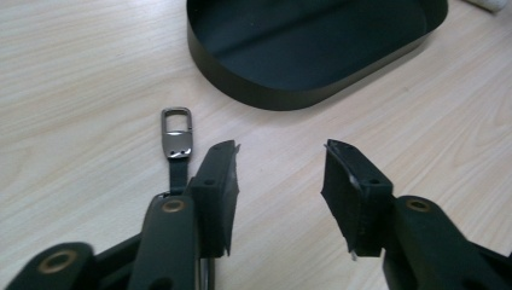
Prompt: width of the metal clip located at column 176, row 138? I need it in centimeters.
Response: 2.0 cm

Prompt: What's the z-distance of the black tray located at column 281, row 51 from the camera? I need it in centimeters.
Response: 24.2 cm

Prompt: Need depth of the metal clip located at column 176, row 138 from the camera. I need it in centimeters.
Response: 18.0 cm

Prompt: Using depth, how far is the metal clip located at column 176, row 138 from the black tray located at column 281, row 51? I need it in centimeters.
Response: 12.9 cm

